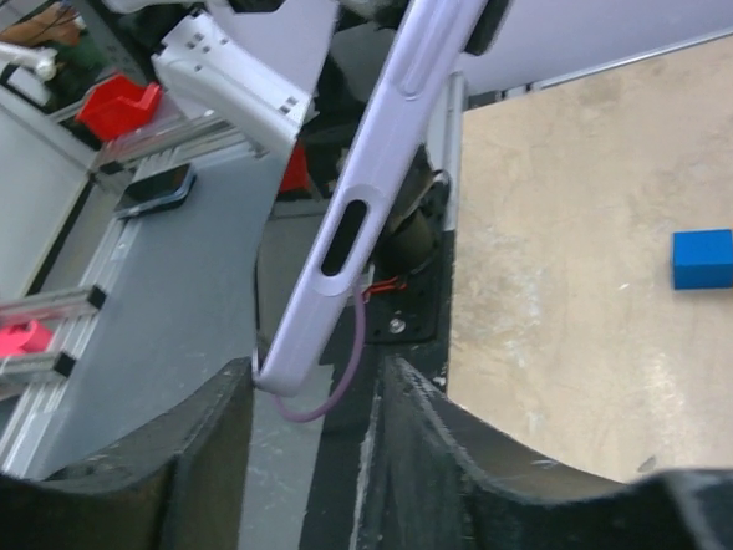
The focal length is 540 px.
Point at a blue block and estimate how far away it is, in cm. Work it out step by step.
Position in the image: (703, 249)
Edge pixels: (703, 231), (705, 288)
Size in pixels = sqrt((705 - 703)^2 + (288 - 231)^2) = 57 px
True size: about 4.3 cm
Depth = focal length * true size / size in pixels = 540 * 4.3 / 57 = 40.7 cm
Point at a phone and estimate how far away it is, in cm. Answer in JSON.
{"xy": [157, 193], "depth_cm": 83.6}
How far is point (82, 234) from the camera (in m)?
2.838
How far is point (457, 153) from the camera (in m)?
0.616
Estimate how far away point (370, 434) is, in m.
0.459
